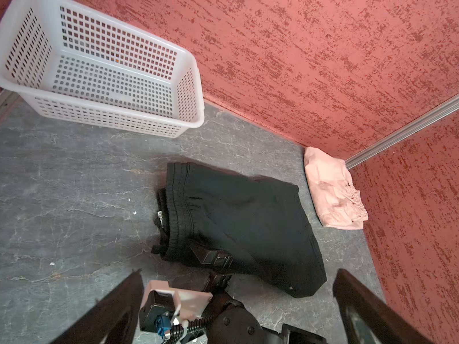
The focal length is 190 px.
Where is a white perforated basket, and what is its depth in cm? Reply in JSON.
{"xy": [90, 69], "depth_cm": 48.5}
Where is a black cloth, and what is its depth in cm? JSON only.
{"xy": [243, 216], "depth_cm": 50.1}
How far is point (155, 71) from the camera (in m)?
0.564
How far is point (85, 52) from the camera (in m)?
0.485
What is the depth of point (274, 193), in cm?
60.4
